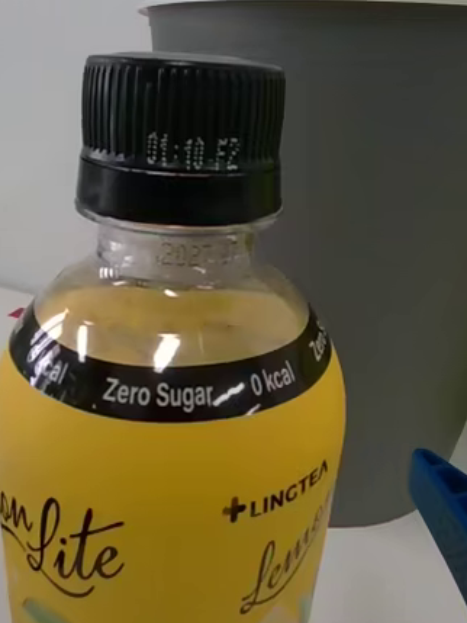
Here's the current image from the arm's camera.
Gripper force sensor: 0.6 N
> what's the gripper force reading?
The gripper force sensor reads 0.6 N.
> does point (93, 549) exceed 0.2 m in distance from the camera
no
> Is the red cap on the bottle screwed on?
The cap is black, and it's on.
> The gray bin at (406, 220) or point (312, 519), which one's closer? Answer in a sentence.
Measured from the camera, the closer of point (312, 519) and the gray bin at (406, 220) is point (312, 519).
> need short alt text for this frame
Close-up of a capped Lingtea drink bottle in front of a gray container.
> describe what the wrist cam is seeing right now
A plastic drink bottle with a yellow label and a black cap fills the left and center of the view. Behind it is a large dark gray container against a pale wall, standing on a white surface. A blue piece, probably part of the gripper, pokes in at the right edge.
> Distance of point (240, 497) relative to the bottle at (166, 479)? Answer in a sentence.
Going straight from the bottle at (166, 479) to point (240, 497) covers 0.011 m.
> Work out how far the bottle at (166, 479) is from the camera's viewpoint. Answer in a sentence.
From the lens, the bottle at (166, 479) is about 0.075 m away.
